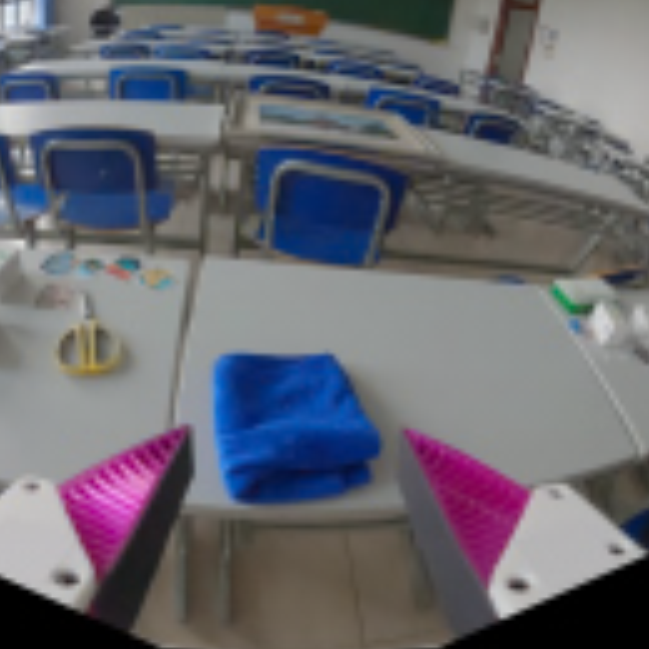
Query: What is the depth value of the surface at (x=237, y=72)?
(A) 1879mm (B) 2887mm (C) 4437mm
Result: A
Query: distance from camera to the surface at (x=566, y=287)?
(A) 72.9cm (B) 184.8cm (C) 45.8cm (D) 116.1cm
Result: A
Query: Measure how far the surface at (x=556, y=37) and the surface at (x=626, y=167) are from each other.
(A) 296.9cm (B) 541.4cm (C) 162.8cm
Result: A
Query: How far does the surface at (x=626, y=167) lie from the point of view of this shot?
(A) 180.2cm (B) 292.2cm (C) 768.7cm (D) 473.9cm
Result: B
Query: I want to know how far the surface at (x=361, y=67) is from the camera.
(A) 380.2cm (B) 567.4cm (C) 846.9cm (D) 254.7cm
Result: D
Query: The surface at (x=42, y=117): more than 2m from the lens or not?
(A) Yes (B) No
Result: B
